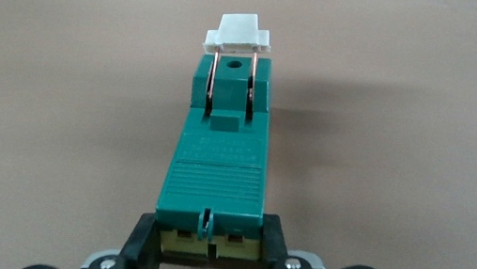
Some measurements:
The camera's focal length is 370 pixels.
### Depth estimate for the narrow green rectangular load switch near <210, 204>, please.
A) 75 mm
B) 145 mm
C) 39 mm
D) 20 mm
B)

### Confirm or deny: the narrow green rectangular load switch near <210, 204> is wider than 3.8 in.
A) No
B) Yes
A)

